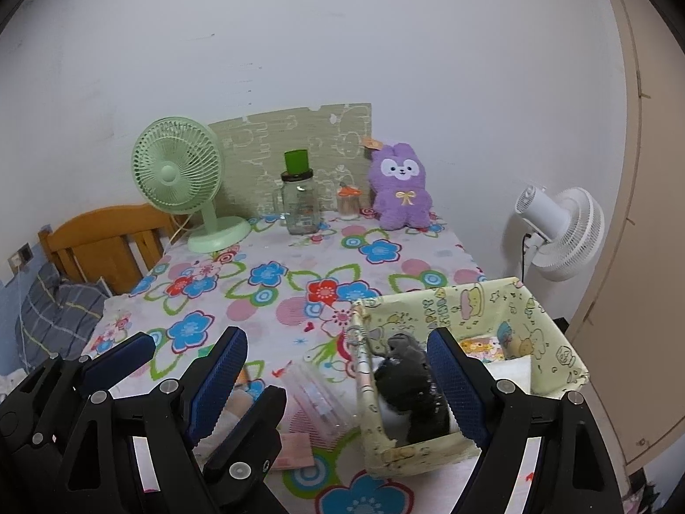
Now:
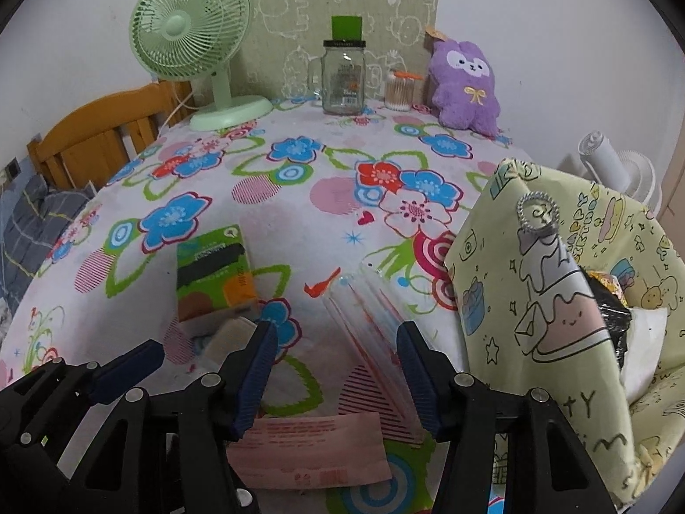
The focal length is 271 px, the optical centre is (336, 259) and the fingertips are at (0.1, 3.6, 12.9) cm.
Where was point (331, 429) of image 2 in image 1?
[283, 439]
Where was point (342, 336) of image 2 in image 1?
[290, 397]
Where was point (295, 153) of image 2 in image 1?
[266, 278]
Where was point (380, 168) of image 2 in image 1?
[324, 285]
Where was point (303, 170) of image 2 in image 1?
[272, 293]
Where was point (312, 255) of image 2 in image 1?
[276, 353]
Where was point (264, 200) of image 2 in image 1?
[247, 318]
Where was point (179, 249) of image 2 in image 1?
[198, 352]
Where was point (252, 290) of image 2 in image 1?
[244, 375]
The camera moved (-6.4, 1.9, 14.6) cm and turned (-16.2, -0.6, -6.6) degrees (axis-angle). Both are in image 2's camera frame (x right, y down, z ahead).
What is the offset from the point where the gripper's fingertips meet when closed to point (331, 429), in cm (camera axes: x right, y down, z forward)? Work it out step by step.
Match in image 1: (283, 439)
Lens distortion: too large to triangulate
Depth by eye: about 11.4 cm
Right of the camera: about -0.2 cm
Down from the camera: about 8.3 cm
From the fingertips = (right, down, depth) - fingertips = (-0.2, 8.3, 11.4) - (0.1, 3.6, 12.9) = (-0.3, 4.7, -1.5) cm
Would the fingertips close on that exact spot? no
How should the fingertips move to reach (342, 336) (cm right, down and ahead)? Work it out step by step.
Match in image 1: (290, 397)
Lens distortion: too large to triangulate
Depth by eye: about 15.8 cm
Right of the camera: about 0.4 cm
Down from the camera: about 4.7 cm
From the fingertips = (right, down, depth) - fingertips = (0.4, 4.7, 15.8) - (0.1, 3.6, 12.9) = (0.3, 1.1, 2.9) cm
Would the fingertips close on that exact spot? no
